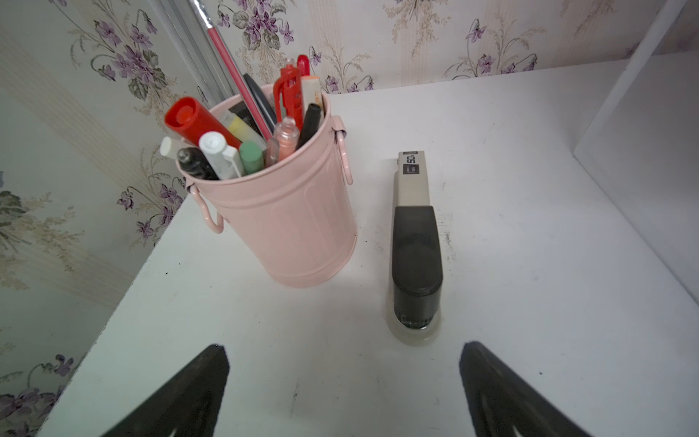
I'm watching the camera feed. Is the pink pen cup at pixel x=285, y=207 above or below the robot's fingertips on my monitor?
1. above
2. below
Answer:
1
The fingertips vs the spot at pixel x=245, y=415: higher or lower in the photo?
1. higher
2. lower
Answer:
1
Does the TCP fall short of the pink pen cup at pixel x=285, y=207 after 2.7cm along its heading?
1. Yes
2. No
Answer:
1
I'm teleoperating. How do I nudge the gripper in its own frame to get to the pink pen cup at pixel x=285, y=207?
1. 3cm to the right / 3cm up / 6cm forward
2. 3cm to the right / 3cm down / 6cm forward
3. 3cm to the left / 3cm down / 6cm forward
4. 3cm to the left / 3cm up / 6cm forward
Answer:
4
